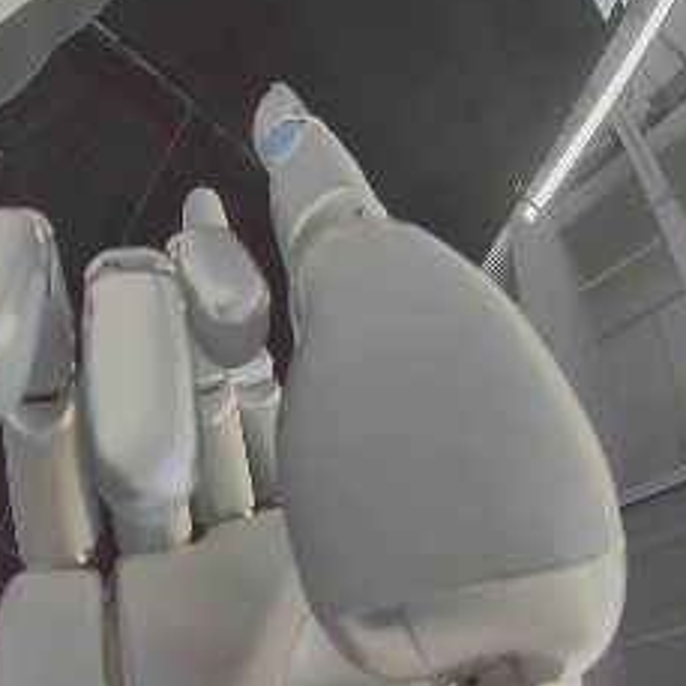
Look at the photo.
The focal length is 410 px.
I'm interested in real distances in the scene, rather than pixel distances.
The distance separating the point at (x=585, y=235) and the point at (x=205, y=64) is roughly 2796mm.
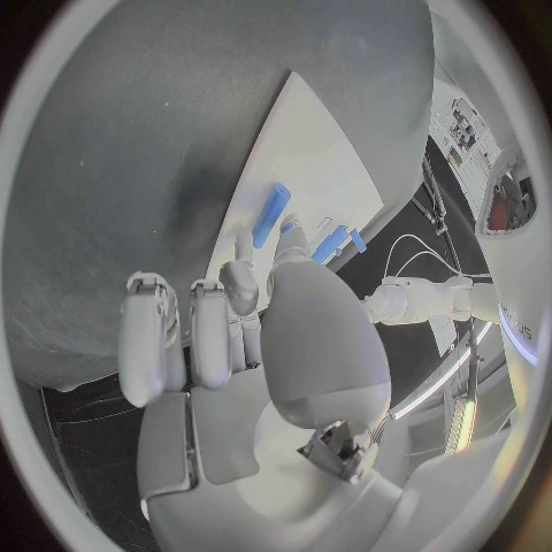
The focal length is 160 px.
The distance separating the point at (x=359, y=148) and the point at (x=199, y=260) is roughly 180mm.
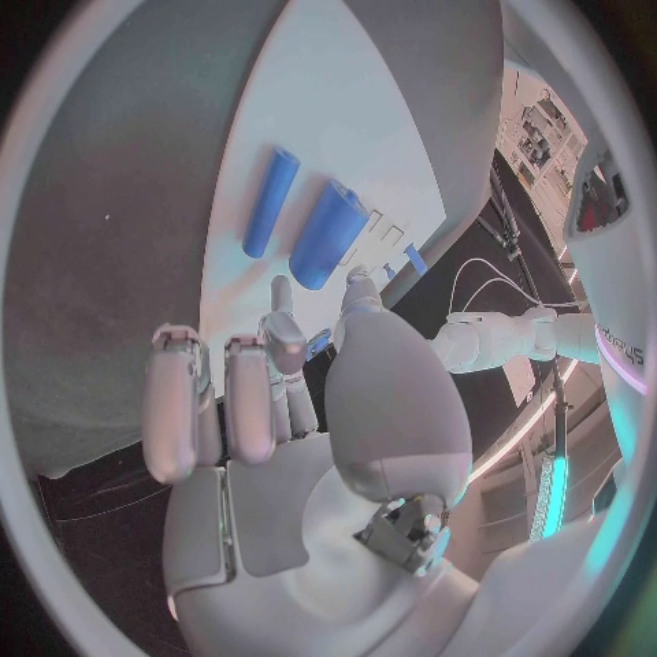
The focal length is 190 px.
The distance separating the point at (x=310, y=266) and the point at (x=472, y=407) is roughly 1177mm.
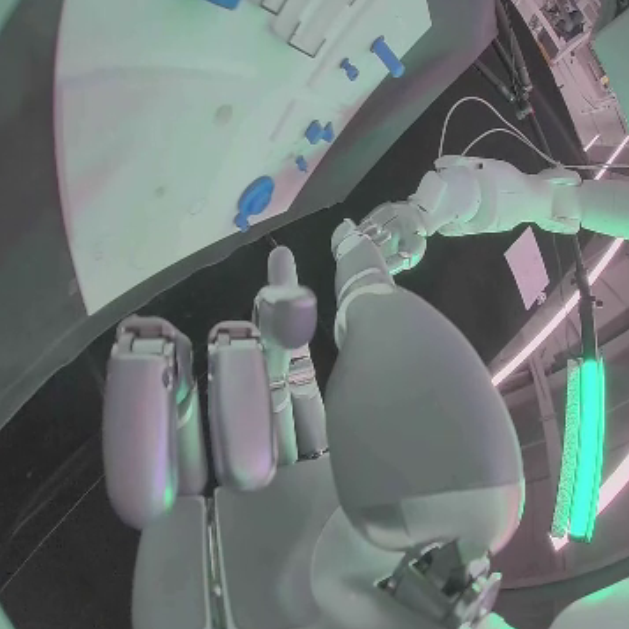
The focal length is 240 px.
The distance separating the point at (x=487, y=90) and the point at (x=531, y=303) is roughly 868mm.
